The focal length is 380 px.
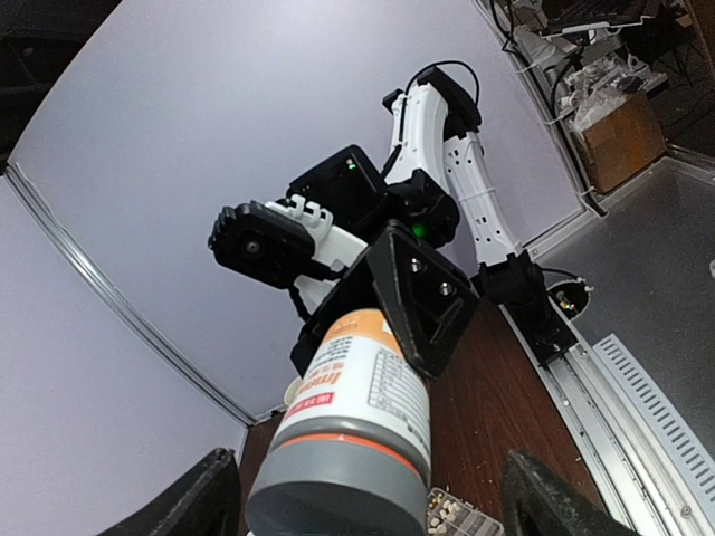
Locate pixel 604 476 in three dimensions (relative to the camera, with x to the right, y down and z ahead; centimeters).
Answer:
(27.6, 22.9, 33.7)

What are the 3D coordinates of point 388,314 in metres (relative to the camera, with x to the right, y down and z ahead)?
(0.009, 0.015, 0.157)

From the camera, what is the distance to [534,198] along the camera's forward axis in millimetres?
714

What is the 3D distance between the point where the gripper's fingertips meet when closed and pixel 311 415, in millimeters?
23

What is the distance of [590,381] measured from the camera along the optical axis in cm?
44.2

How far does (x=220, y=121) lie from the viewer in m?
0.639

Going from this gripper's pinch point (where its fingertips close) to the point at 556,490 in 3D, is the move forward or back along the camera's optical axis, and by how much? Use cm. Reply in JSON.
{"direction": "back", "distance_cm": 2.6}

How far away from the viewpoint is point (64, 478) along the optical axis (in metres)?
0.459

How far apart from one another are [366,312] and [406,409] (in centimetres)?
6.1

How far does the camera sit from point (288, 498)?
0.271 feet

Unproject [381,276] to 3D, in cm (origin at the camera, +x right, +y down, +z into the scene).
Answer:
(0.7, -0.1, 17.6)

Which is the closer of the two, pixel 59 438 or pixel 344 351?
pixel 344 351

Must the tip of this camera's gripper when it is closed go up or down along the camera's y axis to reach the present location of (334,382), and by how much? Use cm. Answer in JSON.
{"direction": "up", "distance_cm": 2.1}

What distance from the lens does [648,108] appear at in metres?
0.609

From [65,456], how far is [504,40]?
1.113m

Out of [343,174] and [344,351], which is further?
[343,174]

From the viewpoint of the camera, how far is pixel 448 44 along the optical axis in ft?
1.900

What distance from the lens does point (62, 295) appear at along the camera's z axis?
66.8 centimetres

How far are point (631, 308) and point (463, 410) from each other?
309 millimetres

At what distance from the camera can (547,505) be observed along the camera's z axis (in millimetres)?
63

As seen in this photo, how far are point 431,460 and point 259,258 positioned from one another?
1.494 ft

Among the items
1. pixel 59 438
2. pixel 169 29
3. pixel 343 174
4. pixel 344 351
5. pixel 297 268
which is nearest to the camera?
pixel 344 351

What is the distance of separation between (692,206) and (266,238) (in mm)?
729

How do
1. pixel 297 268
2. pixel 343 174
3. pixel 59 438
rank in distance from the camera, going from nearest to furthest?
pixel 297 268
pixel 343 174
pixel 59 438

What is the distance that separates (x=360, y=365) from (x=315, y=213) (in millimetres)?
119

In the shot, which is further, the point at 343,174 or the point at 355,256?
the point at 343,174

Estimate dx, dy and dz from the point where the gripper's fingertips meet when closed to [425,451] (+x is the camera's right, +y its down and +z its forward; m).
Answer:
(0.016, -0.002, 0.009)
